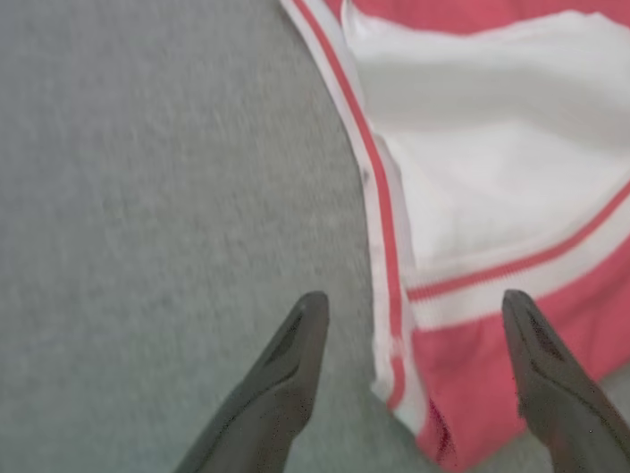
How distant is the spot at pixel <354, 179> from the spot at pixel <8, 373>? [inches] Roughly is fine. roughly 4 inches
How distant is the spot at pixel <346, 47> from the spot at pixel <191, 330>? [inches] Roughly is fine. roughly 4 inches
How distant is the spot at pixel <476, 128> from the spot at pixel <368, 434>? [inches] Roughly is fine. roughly 5 inches
